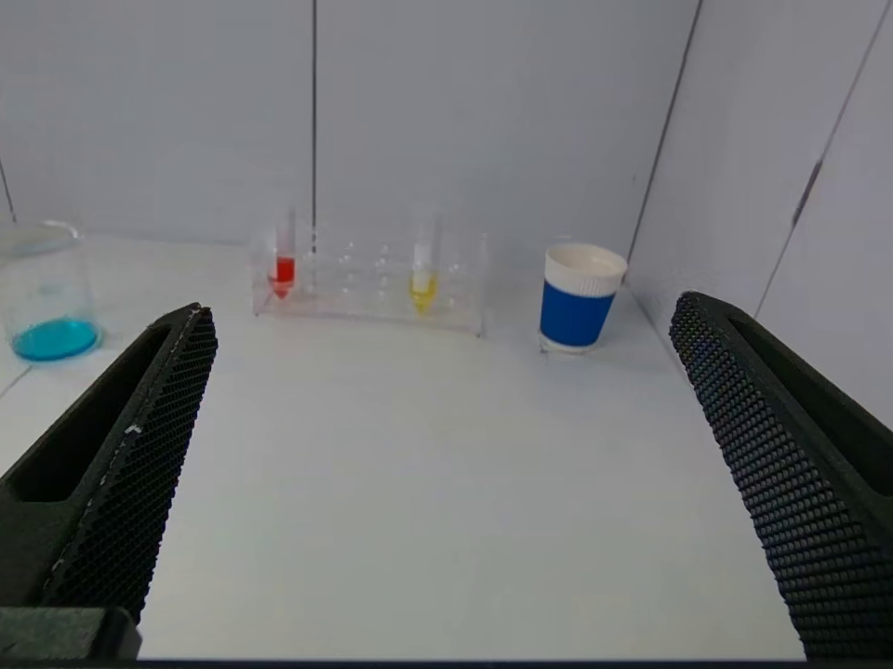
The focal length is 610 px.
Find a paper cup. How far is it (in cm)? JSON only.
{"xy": [584, 268], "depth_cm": 60.7}
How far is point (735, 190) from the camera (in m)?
0.52
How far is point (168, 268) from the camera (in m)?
0.71
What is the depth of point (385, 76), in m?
0.67
